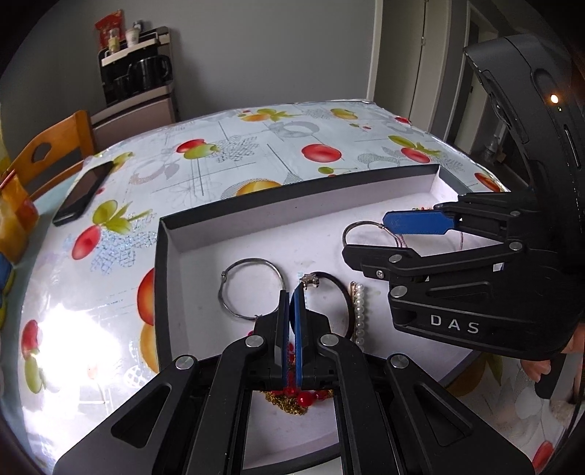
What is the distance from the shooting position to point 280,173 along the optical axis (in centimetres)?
25.9

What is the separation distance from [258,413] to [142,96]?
41.28 inches

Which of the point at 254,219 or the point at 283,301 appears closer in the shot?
the point at 283,301

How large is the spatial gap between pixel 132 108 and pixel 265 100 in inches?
30.99

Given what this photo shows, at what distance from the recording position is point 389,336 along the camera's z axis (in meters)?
0.13

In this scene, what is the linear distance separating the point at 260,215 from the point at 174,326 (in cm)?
10.6

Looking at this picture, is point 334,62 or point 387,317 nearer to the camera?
point 387,317

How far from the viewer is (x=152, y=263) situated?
0.557 ft

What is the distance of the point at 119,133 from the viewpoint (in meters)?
0.66

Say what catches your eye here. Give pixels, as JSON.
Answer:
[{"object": "black cord bracelet", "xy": [335, 292]}]

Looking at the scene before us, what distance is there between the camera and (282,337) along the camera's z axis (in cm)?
8.3

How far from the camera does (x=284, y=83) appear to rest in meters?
1.11

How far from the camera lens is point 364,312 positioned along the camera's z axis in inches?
5.59

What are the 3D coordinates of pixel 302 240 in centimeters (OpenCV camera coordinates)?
(0.8, -0.1, 18.4)

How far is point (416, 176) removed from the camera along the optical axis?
8.47 inches

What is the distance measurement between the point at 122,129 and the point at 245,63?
2.454 ft

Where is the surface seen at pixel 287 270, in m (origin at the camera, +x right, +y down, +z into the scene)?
(-0.004, 0.021, 0.165)

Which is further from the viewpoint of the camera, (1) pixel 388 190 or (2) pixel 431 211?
(1) pixel 388 190
